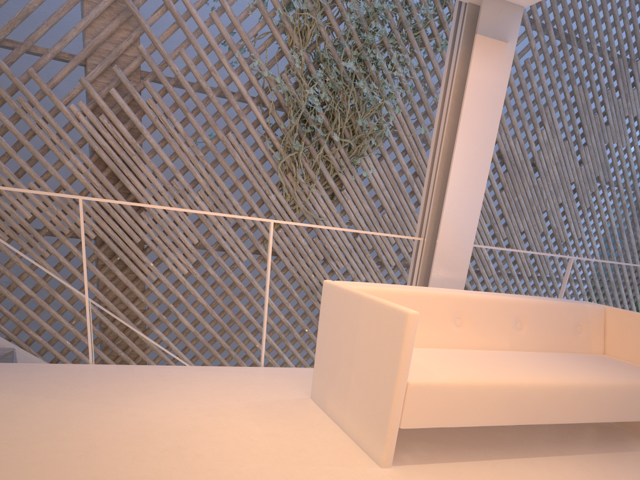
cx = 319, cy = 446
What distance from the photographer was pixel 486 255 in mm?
3844

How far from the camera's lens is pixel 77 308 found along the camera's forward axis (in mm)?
4159

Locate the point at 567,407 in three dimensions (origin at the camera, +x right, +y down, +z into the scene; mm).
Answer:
(616, -98, 1278)

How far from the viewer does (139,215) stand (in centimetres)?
273

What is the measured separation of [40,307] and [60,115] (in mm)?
1859

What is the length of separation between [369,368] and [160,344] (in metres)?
3.70

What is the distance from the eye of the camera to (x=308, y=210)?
3.10 m

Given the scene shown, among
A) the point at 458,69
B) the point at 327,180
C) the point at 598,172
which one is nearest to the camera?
the point at 458,69

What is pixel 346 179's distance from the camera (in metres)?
3.14

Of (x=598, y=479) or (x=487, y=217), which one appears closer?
(x=598, y=479)

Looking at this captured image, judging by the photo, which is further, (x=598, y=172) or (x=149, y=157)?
(x=598, y=172)

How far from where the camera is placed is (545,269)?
4.16 meters

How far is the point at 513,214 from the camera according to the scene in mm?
3821

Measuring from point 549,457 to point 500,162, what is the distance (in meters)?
3.16

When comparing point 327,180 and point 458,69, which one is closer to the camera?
point 458,69

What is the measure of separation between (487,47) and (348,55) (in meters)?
1.65

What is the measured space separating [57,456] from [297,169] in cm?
257

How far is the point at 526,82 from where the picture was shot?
11.4 ft

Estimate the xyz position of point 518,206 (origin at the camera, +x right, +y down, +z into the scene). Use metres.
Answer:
(1.46, -1.77, 3.79)

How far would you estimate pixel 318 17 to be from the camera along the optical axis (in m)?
2.73

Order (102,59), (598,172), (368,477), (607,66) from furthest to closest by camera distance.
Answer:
1. (598,172)
2. (607,66)
3. (102,59)
4. (368,477)

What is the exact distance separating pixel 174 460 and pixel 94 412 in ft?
1.10

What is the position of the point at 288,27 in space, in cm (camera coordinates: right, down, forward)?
(-16, -219, 269)
